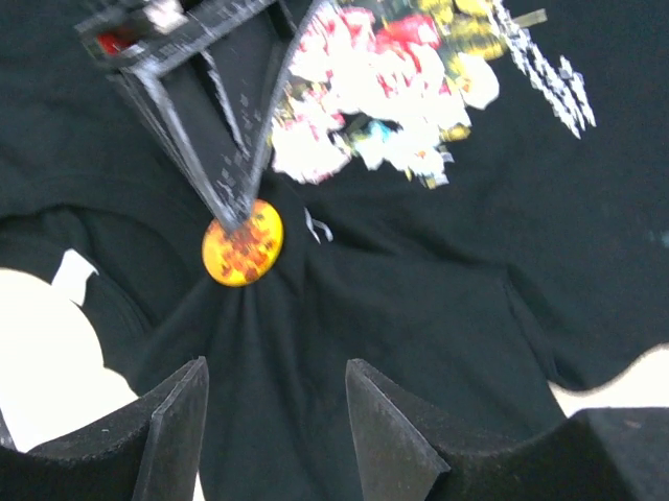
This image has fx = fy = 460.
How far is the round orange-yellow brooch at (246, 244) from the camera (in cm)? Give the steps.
Actual size ≈ 4.5 cm
Edge pixels: (205, 264), (283, 227)
Size in the image = √((283 − 205)² + (264 − 227)²) = 86 px
Depth = focal length × actual size / size in the image = 460 × 4.5 / 86 = 24.1 cm
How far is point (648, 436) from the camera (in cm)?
3.2
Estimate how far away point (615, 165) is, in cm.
29.4
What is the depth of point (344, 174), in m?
0.31
